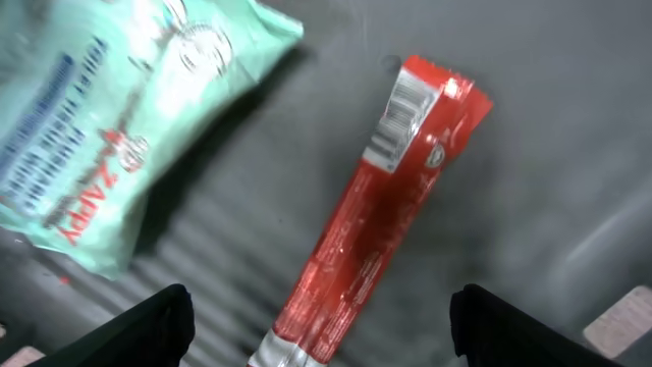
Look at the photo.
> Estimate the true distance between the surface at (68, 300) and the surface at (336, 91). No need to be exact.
Around 6 inches.
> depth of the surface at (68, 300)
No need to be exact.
Around 6 inches.
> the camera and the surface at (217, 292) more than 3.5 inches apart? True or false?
True.
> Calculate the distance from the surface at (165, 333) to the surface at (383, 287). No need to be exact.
Around 3 inches.
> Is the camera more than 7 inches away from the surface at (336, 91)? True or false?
False.
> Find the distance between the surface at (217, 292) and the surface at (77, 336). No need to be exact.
Around 3 inches.
